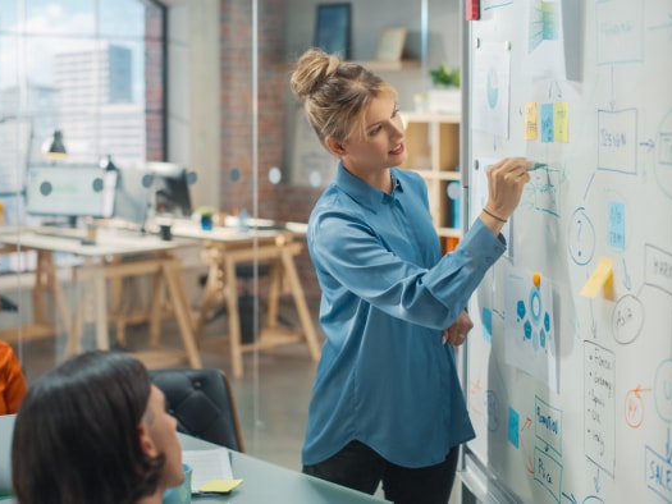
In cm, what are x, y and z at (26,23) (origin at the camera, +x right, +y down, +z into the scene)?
(-124, -91, 465)

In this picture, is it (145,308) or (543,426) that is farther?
(145,308)

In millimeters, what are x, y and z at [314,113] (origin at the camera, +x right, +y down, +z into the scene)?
(-47, -300, 2531)

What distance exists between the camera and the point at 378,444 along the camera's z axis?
256cm

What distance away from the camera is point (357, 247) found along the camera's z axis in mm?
2396

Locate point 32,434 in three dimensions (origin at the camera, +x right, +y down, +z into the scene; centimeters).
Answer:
(-41, 25, 158)

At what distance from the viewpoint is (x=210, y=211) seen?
5140 mm

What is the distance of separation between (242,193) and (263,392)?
0.93 meters

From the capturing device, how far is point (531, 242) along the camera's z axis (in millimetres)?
2459

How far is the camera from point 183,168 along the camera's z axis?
199 inches

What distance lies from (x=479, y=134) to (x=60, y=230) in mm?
2501

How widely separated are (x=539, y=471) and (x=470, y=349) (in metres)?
0.54

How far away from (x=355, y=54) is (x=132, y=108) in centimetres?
116

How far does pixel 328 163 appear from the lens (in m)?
5.18

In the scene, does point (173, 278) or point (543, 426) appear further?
point (173, 278)

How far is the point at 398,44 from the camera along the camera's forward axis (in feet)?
17.8

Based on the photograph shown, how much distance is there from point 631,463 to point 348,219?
785 mm

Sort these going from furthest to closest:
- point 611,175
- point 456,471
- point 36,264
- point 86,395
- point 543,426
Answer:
point 36,264 > point 456,471 > point 543,426 > point 611,175 > point 86,395

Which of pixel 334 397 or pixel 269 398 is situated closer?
pixel 334 397

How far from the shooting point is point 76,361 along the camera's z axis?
165cm

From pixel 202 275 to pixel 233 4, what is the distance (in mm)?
1196

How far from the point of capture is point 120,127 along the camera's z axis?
192 inches

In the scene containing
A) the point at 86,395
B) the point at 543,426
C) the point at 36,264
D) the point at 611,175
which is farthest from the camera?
the point at 36,264
